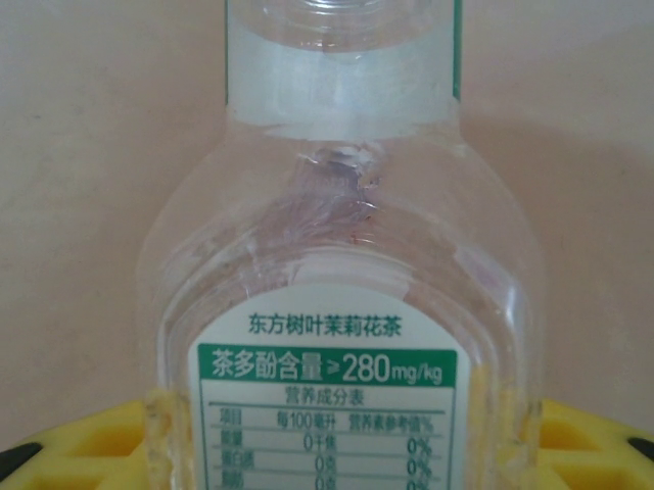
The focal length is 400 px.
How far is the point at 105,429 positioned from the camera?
0.215 feet

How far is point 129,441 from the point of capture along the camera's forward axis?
0.069 m

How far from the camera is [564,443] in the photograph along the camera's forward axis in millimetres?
63

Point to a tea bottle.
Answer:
[337,307]

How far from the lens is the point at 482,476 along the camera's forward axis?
55 mm

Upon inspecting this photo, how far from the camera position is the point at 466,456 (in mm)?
50

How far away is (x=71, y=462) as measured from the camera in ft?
0.186

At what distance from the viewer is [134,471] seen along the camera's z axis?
55 millimetres

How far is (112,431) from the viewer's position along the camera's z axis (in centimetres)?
6.6
